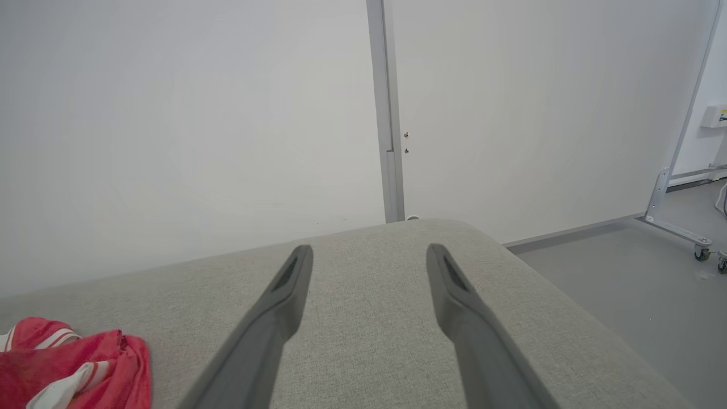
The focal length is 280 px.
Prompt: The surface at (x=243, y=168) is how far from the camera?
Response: approx. 23.2 in

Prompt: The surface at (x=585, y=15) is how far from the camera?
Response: approx. 26.9 in

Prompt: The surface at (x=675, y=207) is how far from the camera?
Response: approx. 43.4 in

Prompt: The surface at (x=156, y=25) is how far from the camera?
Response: approx. 18.2 in

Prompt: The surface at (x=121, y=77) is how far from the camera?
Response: approx. 18.7 in

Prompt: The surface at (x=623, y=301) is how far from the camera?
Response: approx. 30.5 in

